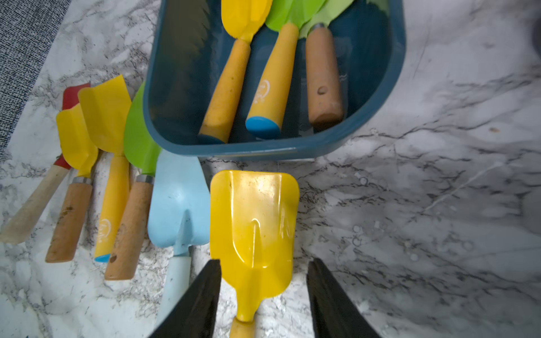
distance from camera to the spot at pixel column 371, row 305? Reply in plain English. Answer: The depth is 0.12 metres.
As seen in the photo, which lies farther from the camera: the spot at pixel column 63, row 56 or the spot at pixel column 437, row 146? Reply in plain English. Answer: My answer is the spot at pixel column 63, row 56.
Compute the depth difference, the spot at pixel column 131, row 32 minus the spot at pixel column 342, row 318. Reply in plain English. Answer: Roughly 0.24 metres.
